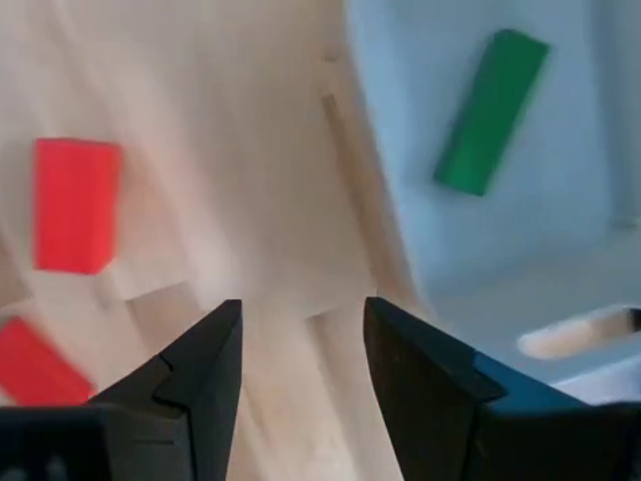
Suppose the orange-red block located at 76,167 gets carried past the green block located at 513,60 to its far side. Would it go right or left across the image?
right
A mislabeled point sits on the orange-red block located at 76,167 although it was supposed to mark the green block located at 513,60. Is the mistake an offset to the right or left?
left
